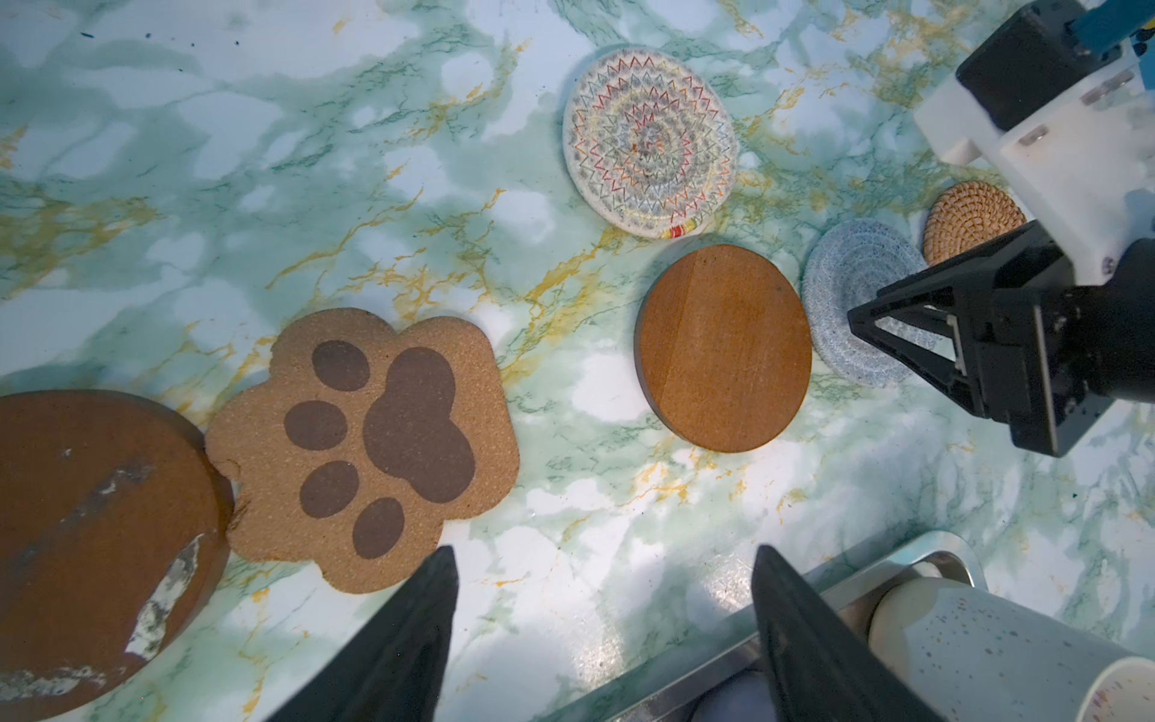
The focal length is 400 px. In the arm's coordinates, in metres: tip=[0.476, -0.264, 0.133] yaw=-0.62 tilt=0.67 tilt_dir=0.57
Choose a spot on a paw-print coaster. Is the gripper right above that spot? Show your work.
Paw-print coaster: pixel (367, 447)
Where the gripper would land: (534, 479)
Gap right in the image ≈ -0.077 m
Gap up in the image ≈ 0.019 m
Image right, in the arm's axes = (cos(yaw), sin(yaw)) = (cos(-0.62), sin(-0.62)) = (0.814, -0.581)
Image up, in the arm's axes = (-sin(yaw), cos(yaw)) = (0.581, 0.814)
Move = gap right × image right + gap up × image up = -0.077 × (0.814, -0.581) + 0.019 × (0.581, 0.814) = (-0.052, 0.060) m
Target = tip + move = (0.476, -0.264) + (-0.052, 0.060) = (0.424, -0.204) m
Length of the move = √((-0.052)² + 0.060²) = 0.079 m
Lined up (within 0.02 m)? 0.079 ≥ 0.02, so no
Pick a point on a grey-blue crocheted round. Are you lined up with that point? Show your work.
Grey-blue crocheted round: pixel (860, 257)
Where the gripper would land: (534, 479)
Gap right in the image ≈ 0.208 m
Gap up in the image ≈ 0.123 m
Image right, in the arm's axes = (cos(yaw), sin(yaw)) = (cos(-0.62), sin(-0.62)) = (0.814, -0.581)
Image up, in the arm's axes = (-sin(yaw), cos(yaw)) = (0.581, 0.814)
Move = gap right × image right + gap up × image up = 0.208 × (0.814, -0.581) + 0.123 × (0.581, 0.814) = (0.241, -0.021) m
Target = tip + move = (0.476, -0.264) + (0.241, -0.021) = (0.717, -0.285) m
Length of the move = √(0.241² + (-0.021)²) = 0.242 m
Lined up (within 0.02 m)? 0.242 ≥ 0.02, so no
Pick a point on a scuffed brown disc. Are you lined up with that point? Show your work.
Scuffed brown disc: pixel (723, 329)
Where the gripper would land: (534, 479)
Gap right in the image ≈ 0.104 m
Gap up in the image ≈ 0.074 m
Image right, in the arm's axes = (cos(yaw), sin(yaw)) = (cos(-0.62), sin(-0.62)) = (0.814, -0.581)
Image up, in the arm's axes = (-sin(yaw), cos(yaw)) = (0.581, 0.814)
Move = gap right × image right + gap up × image up = 0.104 × (0.814, -0.581) + 0.074 × (0.581, 0.814) = (0.128, 0.000) m
Target = tip + move = (0.476, -0.264) + (0.128, 0.000) = (0.604, -0.264) m
Length of the move = √(0.128² + 0.000²) = 0.128 m
Lined up (within 0.02 m)? 0.128 ≥ 0.02, so no
